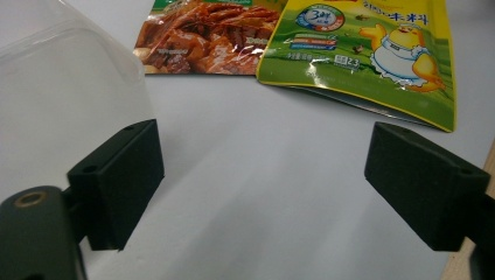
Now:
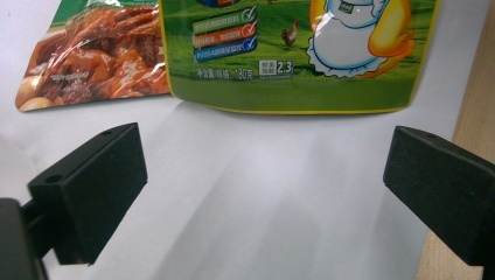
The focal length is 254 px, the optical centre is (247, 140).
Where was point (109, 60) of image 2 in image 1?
[204, 42]
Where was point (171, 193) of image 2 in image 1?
[257, 150]
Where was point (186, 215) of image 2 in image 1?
[270, 167]
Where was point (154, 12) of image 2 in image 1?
[239, 9]
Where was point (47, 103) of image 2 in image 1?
[154, 70]
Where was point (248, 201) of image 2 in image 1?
[318, 164]
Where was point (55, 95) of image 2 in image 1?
[160, 64]
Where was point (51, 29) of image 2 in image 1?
[153, 12]
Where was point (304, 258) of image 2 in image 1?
[363, 210]
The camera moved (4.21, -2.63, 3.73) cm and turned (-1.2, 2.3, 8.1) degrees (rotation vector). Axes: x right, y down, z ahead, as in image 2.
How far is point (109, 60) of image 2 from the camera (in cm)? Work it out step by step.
In image 1: (204, 42)
Lens distortion: small
With the camera's turn undone = (204, 42) rotated by (1.2, -2.3, -8.1) degrees = (179, 43)
Shift in x = 179 - 109 = 70 px
Pixels from centre = 179 - 247 = -68 px
Depth = (focal length × move right - pixels from centre × move ahead) / shift = (254 × 4.21 - (-68) × 3.73) / 70 = (1069.34 - (-253.64)) / 70 = 1322.98 / 70 = 18.9 cm
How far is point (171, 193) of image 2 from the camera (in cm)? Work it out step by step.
In image 1: (257, 150)
Lens distortion: small
With the camera's turn undone = (257, 150) rotated by (1.2, -2.3, -8.1) degrees = (248, 144)
Shift in x = 248 - 171 = 77 px
Pixels from centre = 248 - 247 = 1 px
Depth = (focal length × move right - pixels from centre × move ahead) / shift = (254 × 4.21 - 1 × 3.73) / 77 = (1069.34 - 3.73) / 77 = 1065.61 / 77 = 13.8 cm
